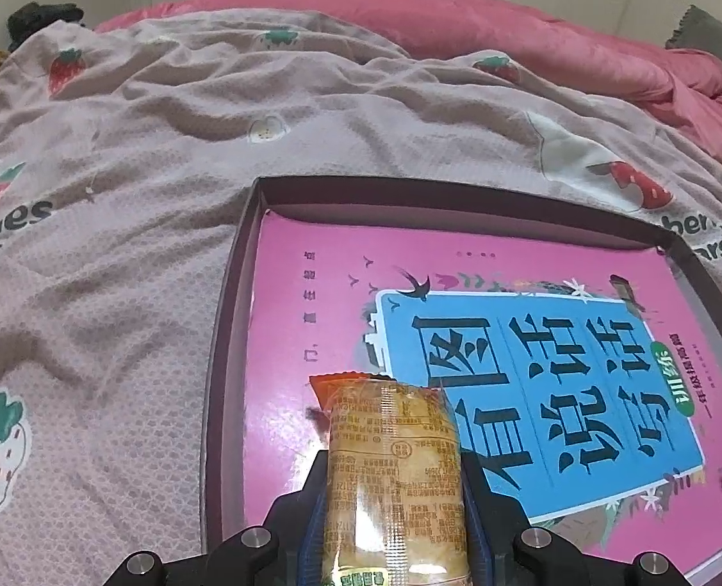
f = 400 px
[INFO] the surface at (601,570) camera range: 5.5 cm
[INFO] range to the surface at (534,499): 12.4 cm
[INFO] the surface at (648,68) depth value: 62.3 cm
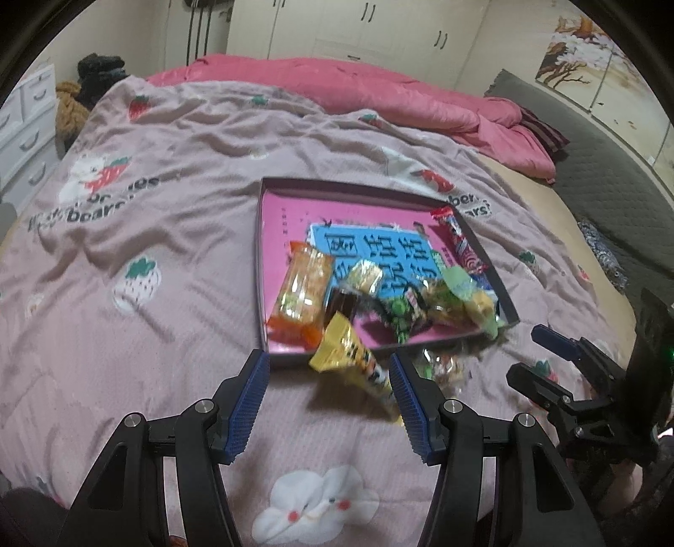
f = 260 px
[INFO] the surface at (256,401) camera range: 9.7 cm
[INFO] range to the surface at (270,459): 15.5 cm
[INFO] the surface at (200,110) depth value: 37.0 cm
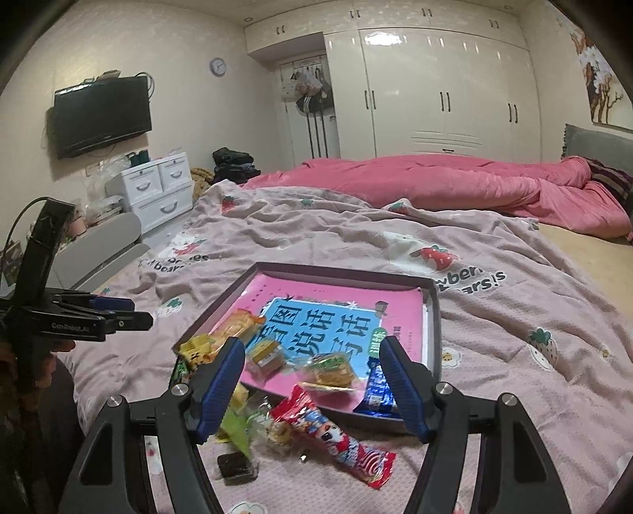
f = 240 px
[INFO] the surface at (203,87) camera range: 163.8 cm
[INFO] range to the surface at (421,97): 179.3 cm
[INFO] the surface at (448,176) depth value: 66.6 cm
